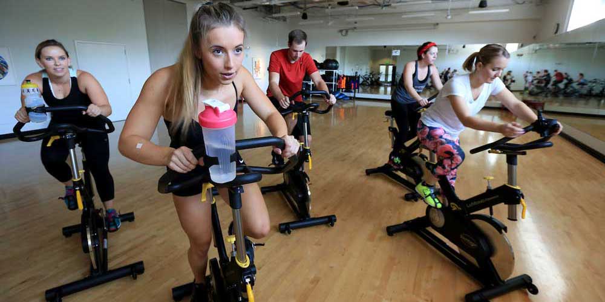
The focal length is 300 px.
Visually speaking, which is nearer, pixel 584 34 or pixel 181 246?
pixel 181 246

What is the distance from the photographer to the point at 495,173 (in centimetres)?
405

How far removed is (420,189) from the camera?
241 cm

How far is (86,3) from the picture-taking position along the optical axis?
7012 mm

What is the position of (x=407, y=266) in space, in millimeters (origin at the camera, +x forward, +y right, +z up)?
(2154, 759, -834)

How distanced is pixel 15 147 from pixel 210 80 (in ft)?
20.8

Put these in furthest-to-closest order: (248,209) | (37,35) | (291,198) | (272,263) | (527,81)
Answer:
(527,81) → (37,35) → (291,198) → (272,263) → (248,209)

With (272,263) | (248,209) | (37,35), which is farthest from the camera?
(37,35)

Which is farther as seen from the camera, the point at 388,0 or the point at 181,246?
the point at 388,0

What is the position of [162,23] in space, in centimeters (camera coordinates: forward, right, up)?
(895, -421, 383)

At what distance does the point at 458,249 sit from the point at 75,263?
2797mm

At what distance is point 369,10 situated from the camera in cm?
1270

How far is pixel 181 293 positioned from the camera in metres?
1.84

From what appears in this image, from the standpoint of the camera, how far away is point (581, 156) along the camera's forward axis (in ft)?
16.5

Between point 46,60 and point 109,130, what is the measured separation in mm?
575

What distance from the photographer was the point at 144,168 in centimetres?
412

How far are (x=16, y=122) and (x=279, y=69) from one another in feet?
21.8

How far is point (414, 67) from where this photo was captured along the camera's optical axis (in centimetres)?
353

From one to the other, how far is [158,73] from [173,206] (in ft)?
7.04

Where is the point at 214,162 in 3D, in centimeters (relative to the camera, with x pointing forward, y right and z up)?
(82, -24, -3)

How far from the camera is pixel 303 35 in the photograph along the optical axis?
8.96 ft

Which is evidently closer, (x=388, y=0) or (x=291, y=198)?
(x=291, y=198)

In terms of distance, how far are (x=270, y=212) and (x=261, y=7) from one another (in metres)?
12.2
